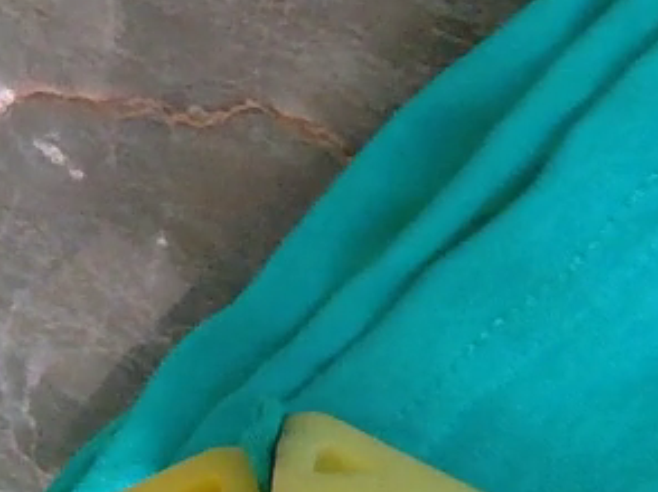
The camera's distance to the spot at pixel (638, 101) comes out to 0.093 m.
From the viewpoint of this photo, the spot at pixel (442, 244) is 0.103 m away.
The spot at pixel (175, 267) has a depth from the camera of 0.115 m.
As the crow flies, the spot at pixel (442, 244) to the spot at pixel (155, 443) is 0.046 m.
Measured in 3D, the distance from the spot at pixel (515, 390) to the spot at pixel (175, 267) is 0.045 m.
